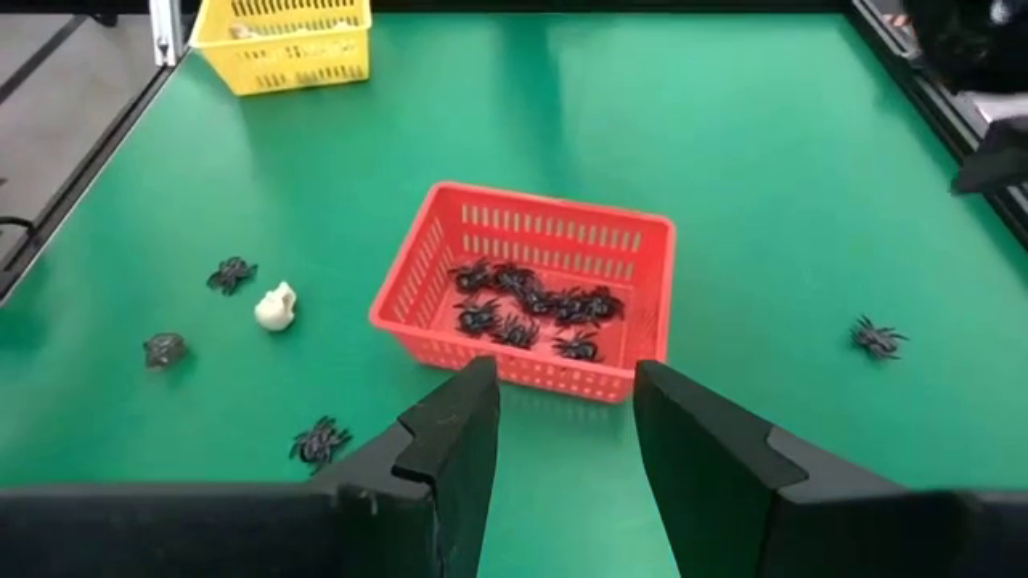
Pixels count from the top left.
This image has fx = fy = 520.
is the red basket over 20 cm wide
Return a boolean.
False
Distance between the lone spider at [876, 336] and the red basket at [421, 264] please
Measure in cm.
29.4 cm
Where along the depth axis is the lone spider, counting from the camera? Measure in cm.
33.3 cm
